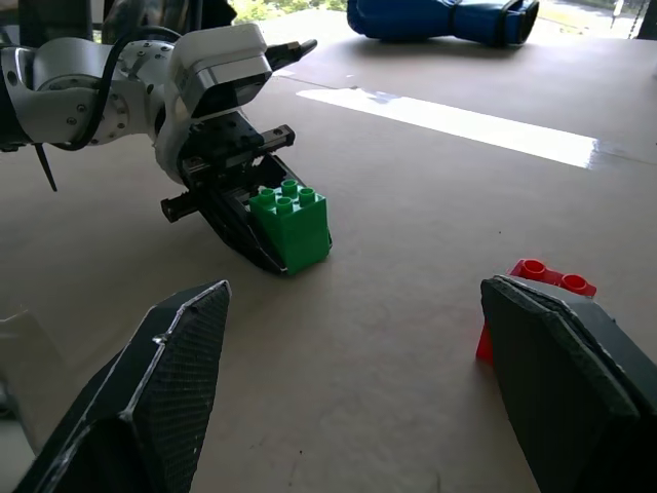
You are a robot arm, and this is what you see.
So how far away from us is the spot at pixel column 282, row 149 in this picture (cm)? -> 36.7cm
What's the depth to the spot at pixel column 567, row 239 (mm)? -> 238mm
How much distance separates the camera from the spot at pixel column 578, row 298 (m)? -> 0.076m
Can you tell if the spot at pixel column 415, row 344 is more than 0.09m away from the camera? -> yep
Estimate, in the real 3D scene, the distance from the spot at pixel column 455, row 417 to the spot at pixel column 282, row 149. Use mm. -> 273mm
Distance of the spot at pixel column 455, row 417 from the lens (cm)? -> 16.2cm
